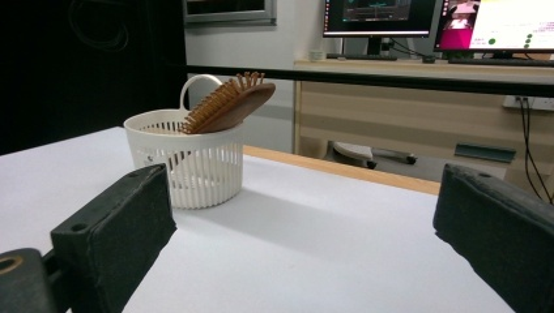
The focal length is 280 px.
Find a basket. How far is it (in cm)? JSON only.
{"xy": [200, 157], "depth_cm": 32.9}
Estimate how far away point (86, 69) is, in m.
1.40
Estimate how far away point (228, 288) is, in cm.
24.4
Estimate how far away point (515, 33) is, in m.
1.26
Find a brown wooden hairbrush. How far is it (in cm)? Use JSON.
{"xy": [224, 108], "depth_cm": 30.1}
